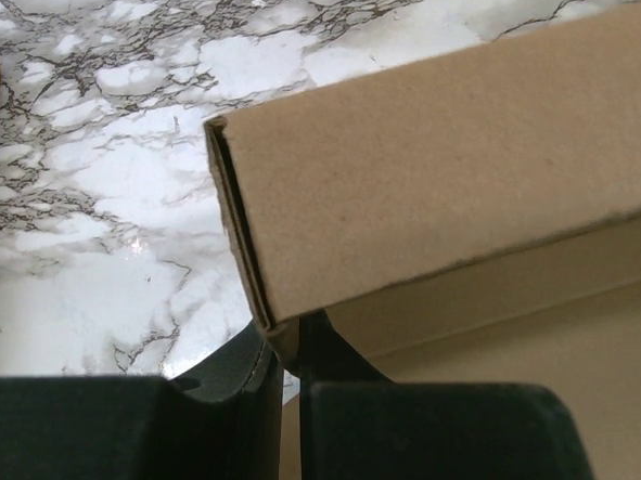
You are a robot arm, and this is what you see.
Taking 1 in as the threshold, is the surface at (274, 248) beyond it from the camera? -> Yes.
From where this photo was taken, how far away is the surface at (271, 305)? [inches] Tell me briefly. -> Roughly 2.9 in from the viewpoint.
Tell me how far into the scene the surface at (610, 259) sits, measured from the camera. [inches] Tell me briefly. -> 6.9 in.
Identify the one closer to the camera: the surface at (292, 80) or the surface at (623, 36). Tell me briefly. -> The surface at (623, 36).
Please compute the straight-line distance between the surface at (274, 248) and the surface at (610, 259). [inches] Tell me briefly. -> My estimate is 6.3 in.
What's the camera depth reading for the surface at (556, 31)? [inches] Tell me briefly. -> About 3.4 in from the camera.
Can you tell how far the surface at (335, 210) is from the camera? [inches] Tell me briefly. -> Close to 3.1 in.
